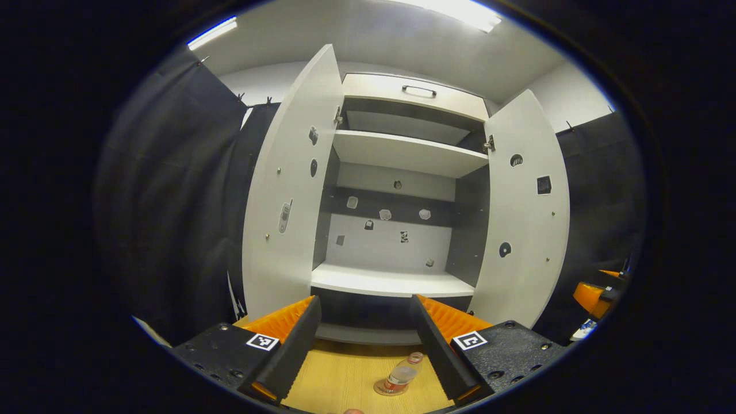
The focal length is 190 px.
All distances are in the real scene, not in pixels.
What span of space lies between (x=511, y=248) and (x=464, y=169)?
1.285 ft

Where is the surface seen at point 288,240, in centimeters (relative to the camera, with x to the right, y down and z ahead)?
(-12.5, 5.5, 27.1)

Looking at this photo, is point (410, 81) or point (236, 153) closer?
point (410, 81)

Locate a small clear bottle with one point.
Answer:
(400, 375)

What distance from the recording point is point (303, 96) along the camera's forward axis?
9.00 inches

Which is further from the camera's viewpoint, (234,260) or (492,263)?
(234,260)

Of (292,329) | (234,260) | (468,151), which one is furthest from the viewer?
(234,260)

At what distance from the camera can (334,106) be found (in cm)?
41.8

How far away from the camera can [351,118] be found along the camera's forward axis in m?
0.63

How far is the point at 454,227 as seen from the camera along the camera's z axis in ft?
2.24

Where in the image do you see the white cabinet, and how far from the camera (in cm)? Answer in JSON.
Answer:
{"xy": [402, 154], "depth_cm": 58.3}

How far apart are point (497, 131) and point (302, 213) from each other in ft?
1.92

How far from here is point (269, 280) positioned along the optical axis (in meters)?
0.21

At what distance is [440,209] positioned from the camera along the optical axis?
0.71 meters

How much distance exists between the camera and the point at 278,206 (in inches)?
8.92

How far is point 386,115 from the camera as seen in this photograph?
58.4 cm

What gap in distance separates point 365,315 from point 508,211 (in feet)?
1.86

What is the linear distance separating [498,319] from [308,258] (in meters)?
0.47

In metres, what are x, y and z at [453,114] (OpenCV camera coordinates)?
(0.287, -0.360, 0.483)
